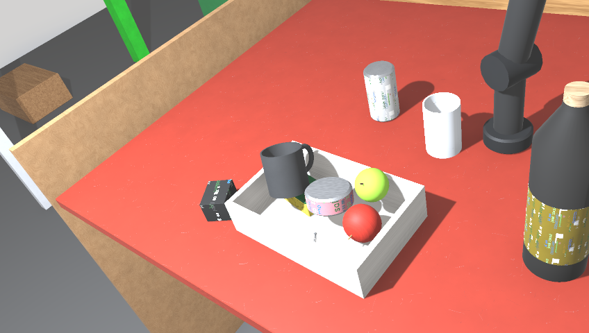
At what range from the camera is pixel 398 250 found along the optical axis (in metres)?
0.84

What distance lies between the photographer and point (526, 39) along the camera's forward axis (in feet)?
2.65

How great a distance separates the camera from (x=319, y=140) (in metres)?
1.13

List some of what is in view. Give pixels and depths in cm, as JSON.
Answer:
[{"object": "bottle", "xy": [560, 191], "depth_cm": 63.0}, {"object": "can", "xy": [381, 91], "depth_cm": 107.0}, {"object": "box", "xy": [217, 200], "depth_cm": 98.3}]

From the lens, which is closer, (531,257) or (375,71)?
(531,257)

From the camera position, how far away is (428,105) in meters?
0.98

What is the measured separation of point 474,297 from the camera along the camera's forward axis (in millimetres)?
754

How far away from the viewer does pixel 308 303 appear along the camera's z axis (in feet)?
2.67

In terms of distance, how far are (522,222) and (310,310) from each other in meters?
0.38

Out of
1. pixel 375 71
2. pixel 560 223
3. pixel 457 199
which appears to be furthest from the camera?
pixel 375 71

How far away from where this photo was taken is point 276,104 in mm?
1287

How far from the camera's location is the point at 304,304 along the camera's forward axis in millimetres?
815

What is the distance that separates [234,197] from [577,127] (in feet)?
1.88

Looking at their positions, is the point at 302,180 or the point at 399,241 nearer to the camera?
the point at 399,241

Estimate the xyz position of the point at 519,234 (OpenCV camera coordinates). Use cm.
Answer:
(36.6, 11.1, 81.9)

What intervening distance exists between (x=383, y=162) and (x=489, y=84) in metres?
0.25

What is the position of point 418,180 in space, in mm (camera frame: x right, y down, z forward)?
(237, 27, 965)

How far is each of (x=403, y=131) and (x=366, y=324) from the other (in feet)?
1.54
